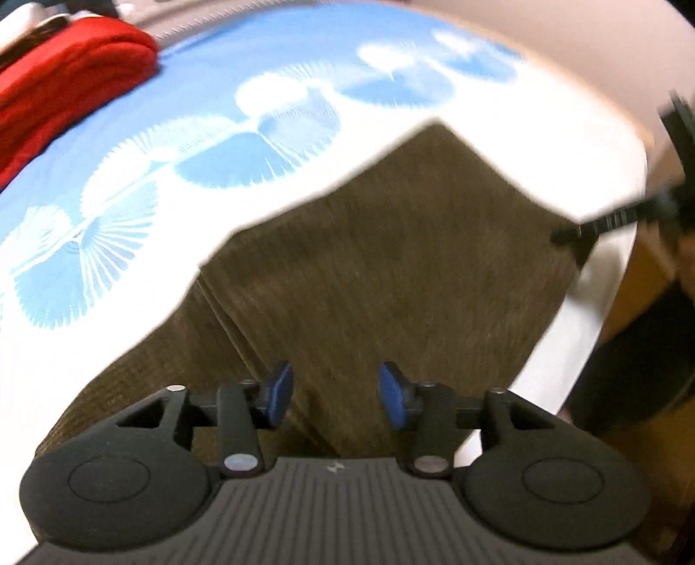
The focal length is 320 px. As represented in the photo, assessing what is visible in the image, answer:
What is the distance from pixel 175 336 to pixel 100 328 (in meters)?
0.111

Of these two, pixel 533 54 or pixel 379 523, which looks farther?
pixel 533 54

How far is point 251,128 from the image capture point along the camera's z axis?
1.404 feet

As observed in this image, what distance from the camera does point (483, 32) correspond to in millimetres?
735

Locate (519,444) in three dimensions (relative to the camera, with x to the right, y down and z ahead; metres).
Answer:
(0.042, 0.035, 0.061)

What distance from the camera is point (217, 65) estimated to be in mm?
586

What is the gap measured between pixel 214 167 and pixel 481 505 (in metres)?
0.437

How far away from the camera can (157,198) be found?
359 millimetres

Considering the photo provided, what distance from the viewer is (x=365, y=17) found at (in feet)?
2.560

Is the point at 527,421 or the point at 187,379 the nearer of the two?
the point at 527,421

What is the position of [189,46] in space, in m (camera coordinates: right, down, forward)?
(-0.471, -0.767, 0.720)

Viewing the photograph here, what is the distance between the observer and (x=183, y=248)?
31.6 centimetres

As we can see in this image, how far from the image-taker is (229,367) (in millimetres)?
235

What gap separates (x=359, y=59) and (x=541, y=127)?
1.306ft

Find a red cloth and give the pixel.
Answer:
[65,82]

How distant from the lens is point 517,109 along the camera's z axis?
0.460 m

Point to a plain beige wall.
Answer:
[586, 39]

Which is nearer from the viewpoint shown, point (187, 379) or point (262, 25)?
point (187, 379)

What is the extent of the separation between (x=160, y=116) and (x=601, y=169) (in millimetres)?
782
